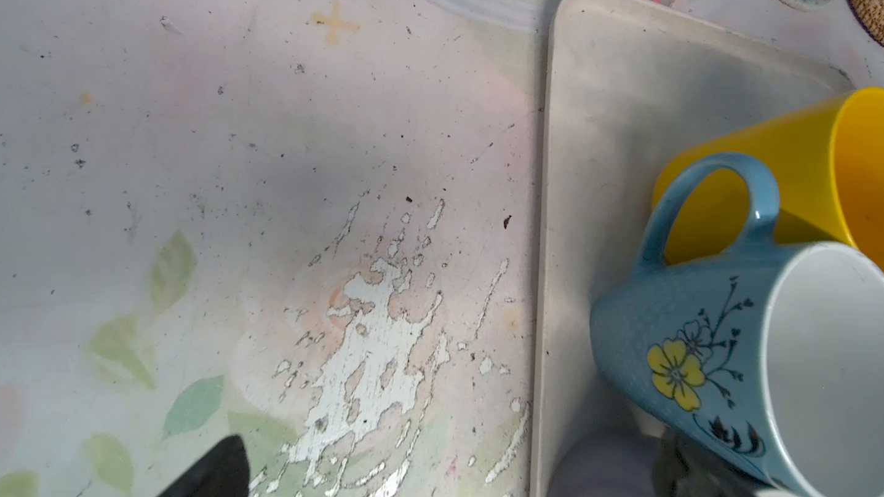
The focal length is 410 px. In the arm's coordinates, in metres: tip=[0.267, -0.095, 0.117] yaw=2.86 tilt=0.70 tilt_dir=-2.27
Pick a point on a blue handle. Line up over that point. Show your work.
Blue handle: pixel (753, 171)
Going straight down, the gripper lands at: (371, 363)
Offset right in the picture ≈ 0.135 m
Offset up in the picture ≈ 0.074 m
Picture right, in the arm's axes = (cos(yaw), sin(yaw)) = (cos(2.86), sin(2.86)) = (-0.961, 0.278)
Picture up, in the arm's axes = (-sin(yaw), cos(yaw)) = (-0.278, -0.961)
Move = offset right * picture right + offset up * picture up = 0.135 * (-0.961, 0.278) + 0.074 * (-0.278, -0.961) = (-0.150, -0.034) m
Goal = tip + move = (0.267, -0.095) + (-0.150, -0.034) = (0.117, -0.129) m
Distance to move = sqrt((-0.150)^2 + (-0.034)^2) = 0.154 m
Lined up before moving (within 0.02 m)? 0.154 >= 0.02, so no
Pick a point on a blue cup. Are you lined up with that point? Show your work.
Blue cup: pixel (757, 342)
Going straight down, the gripper lands at: (371, 363)
Offset right in the picture ≈ 0.104 m
Offset up in the picture ≈ 0.017 m
Picture right, in the arm's axes = (cos(yaw), sin(yaw)) = (cos(2.86), sin(2.86)) = (-0.961, 0.278)
Picture up, in the arm's axes = (-sin(yaw), cos(yaw)) = (-0.278, -0.961)
Move = offset right * picture right + offset up * picture up = 0.104 * (-0.961, 0.278) + 0.017 * (-0.278, -0.961) = (-0.105, 0.013) m
Goal = tip + move = (0.267, -0.095) + (-0.105, 0.013) = (0.162, -0.082) m
Distance to move = sqrt((-0.105)^2 + 0.013^2) = 0.106 m
Lined up (within 0.02 m)? 0.106 >= 0.02, so no
